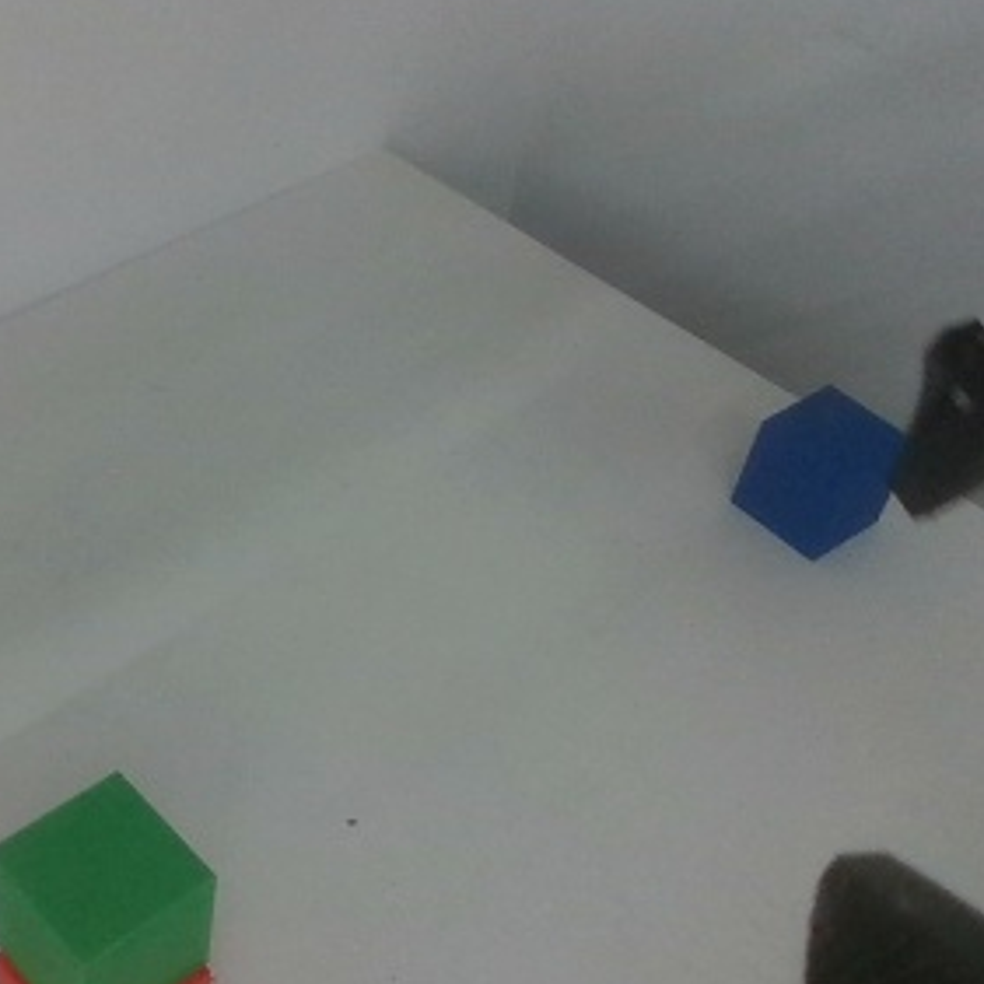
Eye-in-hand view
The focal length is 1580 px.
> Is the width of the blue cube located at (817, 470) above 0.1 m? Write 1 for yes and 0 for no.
0
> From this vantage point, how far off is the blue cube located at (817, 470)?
28.1 in
